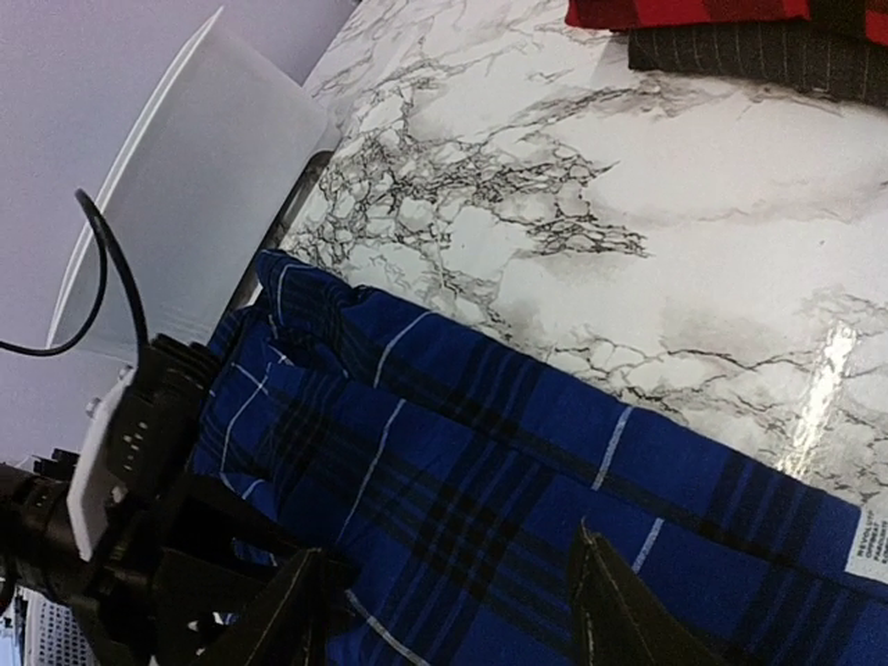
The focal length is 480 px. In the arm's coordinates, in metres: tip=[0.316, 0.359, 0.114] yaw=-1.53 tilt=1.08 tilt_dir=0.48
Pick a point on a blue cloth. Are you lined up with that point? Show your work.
Blue cloth: at (486, 458)
Going straight down, the gripper lands at: (602, 553)
Gap right in the image ≈ -0.037 m
Gap up in the image ≈ 0.044 m
Image right, in the arm's axes = (cos(yaw), sin(yaw)) = (cos(-1.53), sin(-1.53)) = (0.041, -0.999)
Image up, in the arm's axes = (-sin(yaw), cos(yaw)) = (0.999, 0.041)
Move = gap right × image right + gap up × image up = -0.037 × (0.041, -0.999) + 0.044 × (0.999, 0.041) = (0.042, 0.039) m
Goal = tip + move = (0.316, 0.359) + (0.042, 0.039) = (0.358, 0.398) m
Length of the move = √(0.042² + 0.039²) = 0.057 m
Lined up (within 0.02 m)? 0.057 ≥ 0.02, so no
